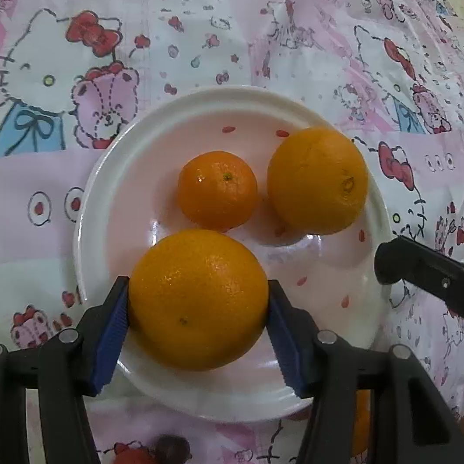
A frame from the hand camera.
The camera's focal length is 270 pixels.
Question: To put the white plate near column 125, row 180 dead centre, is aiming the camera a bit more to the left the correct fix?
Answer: Yes.

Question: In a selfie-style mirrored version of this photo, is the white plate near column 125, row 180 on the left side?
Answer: No.

